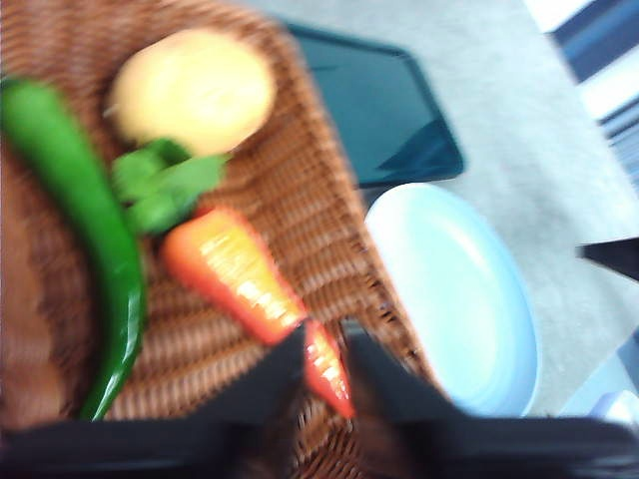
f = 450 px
tip-to-long green vegetable at 81,200 offset (metres): left: 0.11, up: 0.02, forward: 0.09
the potato at 192,89 L-R distance from jaws (metres): left: 0.07
Up or down in image to aim the gripper at the potato at 192,89: up
the carrot at 235,269 left or right of hand: left
TCP to the carrot at 235,269 along tool axis (metres): 0.10
